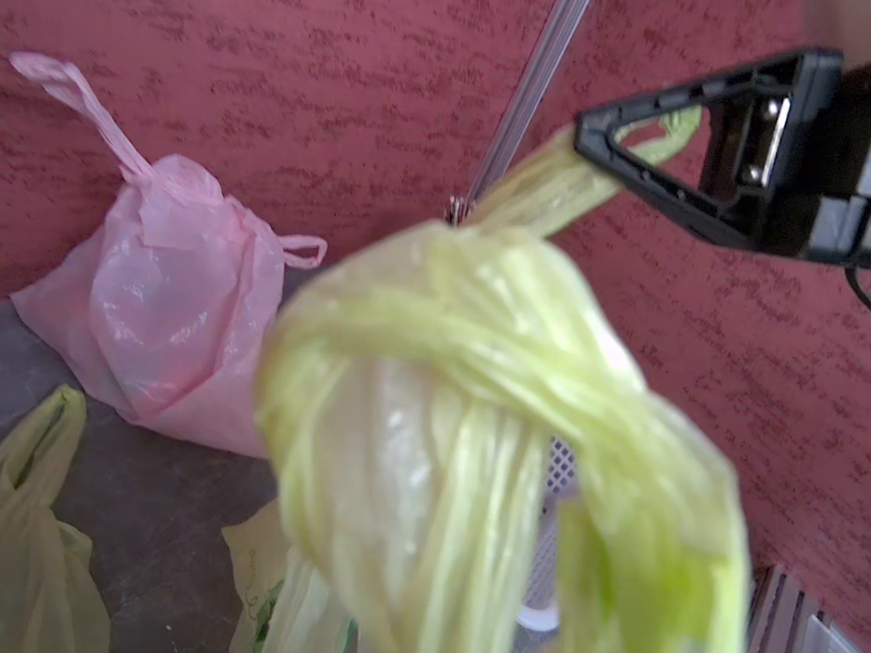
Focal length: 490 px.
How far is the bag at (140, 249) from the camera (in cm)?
41.3
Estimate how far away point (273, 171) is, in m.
0.59
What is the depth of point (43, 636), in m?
0.29
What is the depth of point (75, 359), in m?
0.42
